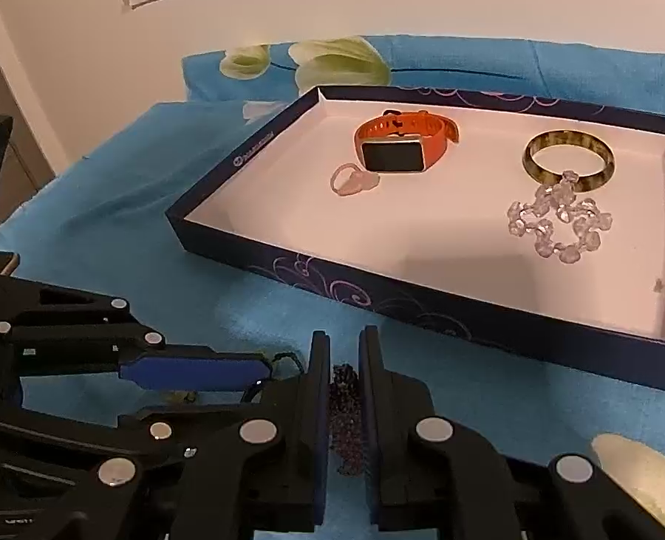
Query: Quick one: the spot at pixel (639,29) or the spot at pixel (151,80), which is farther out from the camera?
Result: Farther: the spot at pixel (151,80)
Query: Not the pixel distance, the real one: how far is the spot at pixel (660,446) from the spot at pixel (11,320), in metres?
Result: Roughly 0.255m in a straight line.
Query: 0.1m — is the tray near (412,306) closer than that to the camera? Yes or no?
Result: No
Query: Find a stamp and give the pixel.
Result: There isn't a stamp in this view.
